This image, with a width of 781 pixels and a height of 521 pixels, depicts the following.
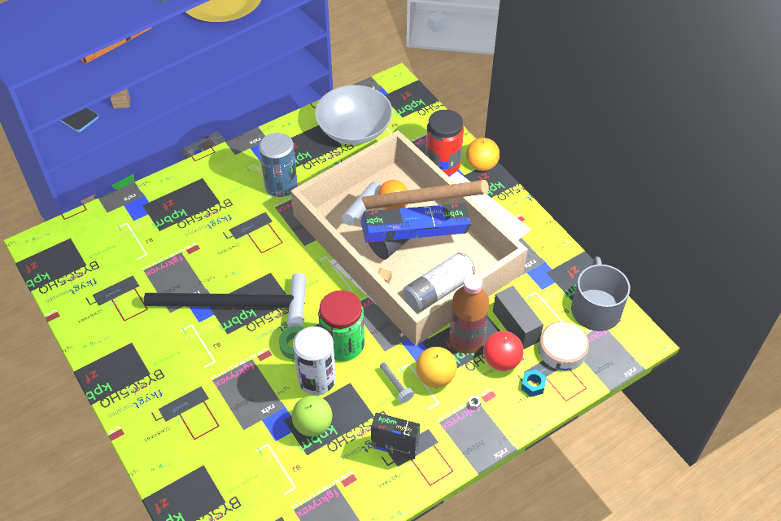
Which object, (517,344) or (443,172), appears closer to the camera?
(517,344)

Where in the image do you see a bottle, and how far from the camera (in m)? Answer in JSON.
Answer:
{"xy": [469, 316], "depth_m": 1.664}

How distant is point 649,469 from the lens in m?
2.48

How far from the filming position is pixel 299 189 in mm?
1890

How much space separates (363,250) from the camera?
1893 millimetres

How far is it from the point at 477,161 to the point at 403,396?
544 millimetres

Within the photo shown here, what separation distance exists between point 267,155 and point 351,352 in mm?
424

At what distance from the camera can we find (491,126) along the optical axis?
101.33 inches

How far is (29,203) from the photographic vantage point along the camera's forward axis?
117.74 inches

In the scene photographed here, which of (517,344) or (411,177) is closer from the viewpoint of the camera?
(517,344)

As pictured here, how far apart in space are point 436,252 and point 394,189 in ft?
0.49

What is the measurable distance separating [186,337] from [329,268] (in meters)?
0.29

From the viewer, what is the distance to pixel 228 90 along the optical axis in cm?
286.2

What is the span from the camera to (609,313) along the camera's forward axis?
174.2 centimetres

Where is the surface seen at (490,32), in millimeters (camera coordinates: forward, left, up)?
(3449, -348, 789)

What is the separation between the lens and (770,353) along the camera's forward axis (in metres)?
2.68

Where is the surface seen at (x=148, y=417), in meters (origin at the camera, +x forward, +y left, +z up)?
(1.682, 0.409, -0.265)

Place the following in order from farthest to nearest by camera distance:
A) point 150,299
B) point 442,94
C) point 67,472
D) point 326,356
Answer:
point 442,94
point 67,472
point 150,299
point 326,356
